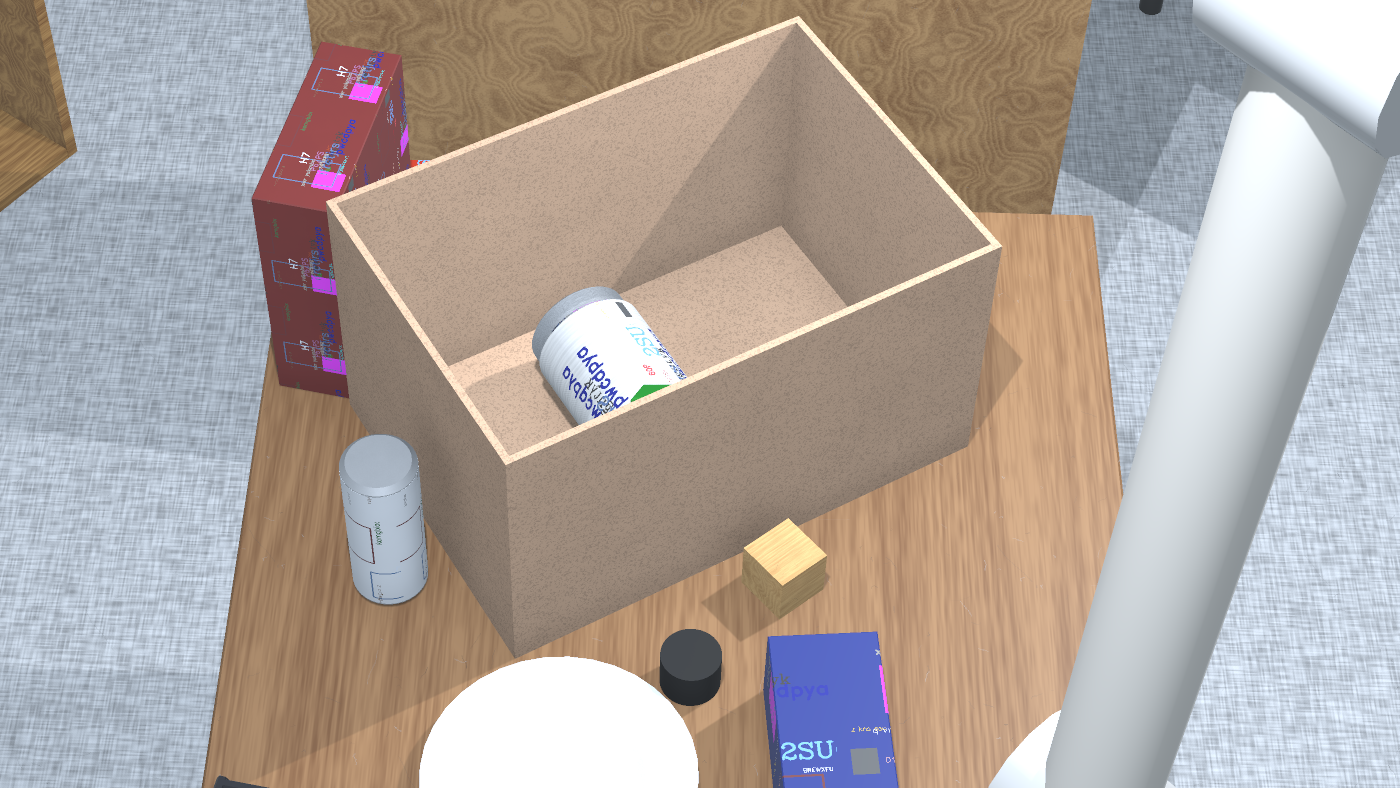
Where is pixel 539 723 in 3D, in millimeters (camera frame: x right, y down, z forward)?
(-109, 224, 1796)

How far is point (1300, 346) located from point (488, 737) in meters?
0.76

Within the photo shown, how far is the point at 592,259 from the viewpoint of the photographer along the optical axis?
199.5cm

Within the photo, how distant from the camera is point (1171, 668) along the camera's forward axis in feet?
4.56

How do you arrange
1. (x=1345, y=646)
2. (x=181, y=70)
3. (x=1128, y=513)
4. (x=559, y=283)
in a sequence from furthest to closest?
1. (x=181, y=70)
2. (x=1345, y=646)
3. (x=559, y=283)
4. (x=1128, y=513)

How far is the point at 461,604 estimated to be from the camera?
1.86m

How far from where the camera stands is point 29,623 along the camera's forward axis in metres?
2.62

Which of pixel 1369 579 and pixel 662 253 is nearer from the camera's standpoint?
pixel 662 253

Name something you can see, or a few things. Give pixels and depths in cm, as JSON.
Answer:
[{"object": "block", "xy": [783, 568], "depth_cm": 183.7}, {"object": "box", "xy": [294, 189], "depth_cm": 182.8}]

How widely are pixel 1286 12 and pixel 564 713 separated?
0.89 m

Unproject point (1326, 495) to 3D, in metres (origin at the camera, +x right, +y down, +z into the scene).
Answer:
(0.655, 0.106, 2.769)

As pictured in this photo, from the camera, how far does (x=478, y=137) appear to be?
7.721 ft

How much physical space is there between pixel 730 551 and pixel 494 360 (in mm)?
251

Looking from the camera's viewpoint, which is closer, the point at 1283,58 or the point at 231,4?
the point at 1283,58

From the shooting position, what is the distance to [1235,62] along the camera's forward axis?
3.18m

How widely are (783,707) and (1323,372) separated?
1.32m

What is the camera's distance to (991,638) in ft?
6.08

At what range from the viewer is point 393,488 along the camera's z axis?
1.76m
